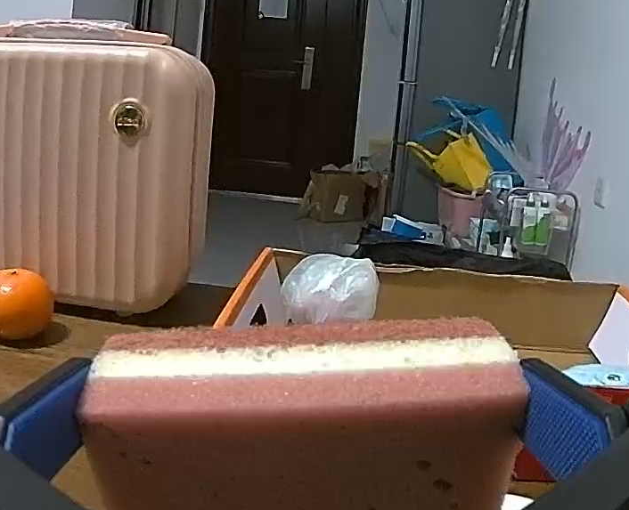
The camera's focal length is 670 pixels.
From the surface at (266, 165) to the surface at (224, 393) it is 484 centimetres.
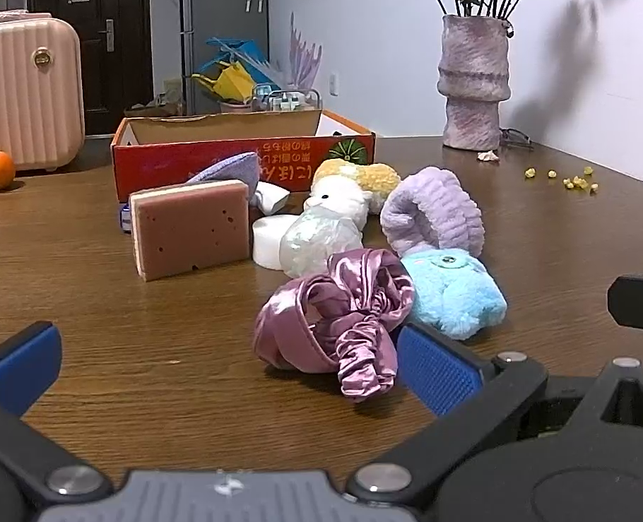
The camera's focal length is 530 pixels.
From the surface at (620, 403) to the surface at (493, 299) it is 27 centimetres.
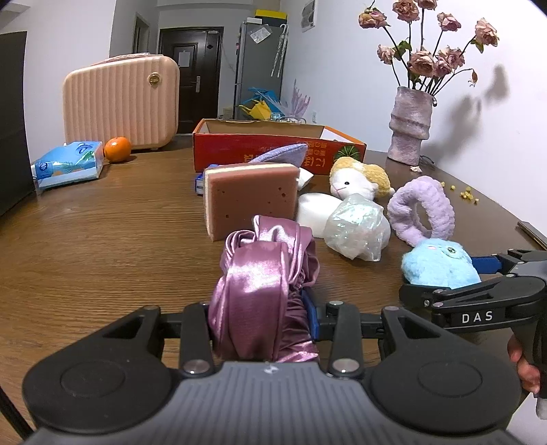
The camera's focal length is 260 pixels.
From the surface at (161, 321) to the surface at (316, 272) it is 10 centimetres.
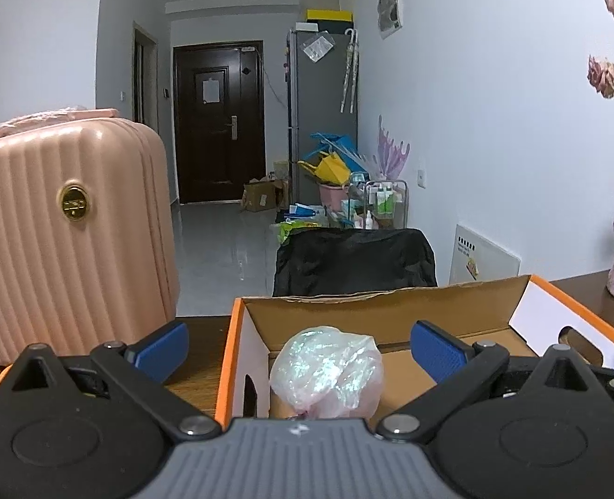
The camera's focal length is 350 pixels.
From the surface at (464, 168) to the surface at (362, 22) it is 175 centimetres.
